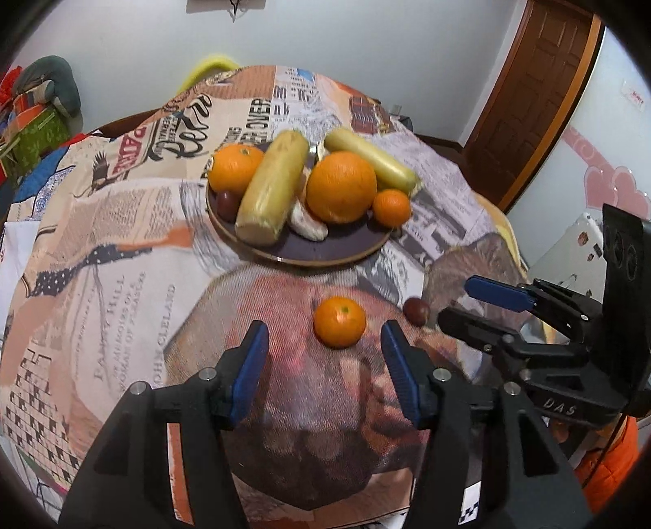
Kindly provide the distance between the dark round plate at (325,252) and the loose dark red fruit at (416,311). Round it. Reply in plain English.
Answer:
Somewhere around 3 inches.
Tell me how far into the scene the loose small orange sits, measured from the camera. Round it. Reply in plain English.
Answer:
Close to 6 inches.
How far is it from the loose small orange at (339,321) over to the printed newspaper-pattern cloth at (121,243)? Round it. Reply in plain English.
Answer:
That's roughly 8 inches.
Am I right that the loose small orange is wider than 2 inches?
Answer:
No.
the depth at the printed newspaper-pattern cloth? Round it. Reply in plain English.
Answer:
The depth is 7 inches.
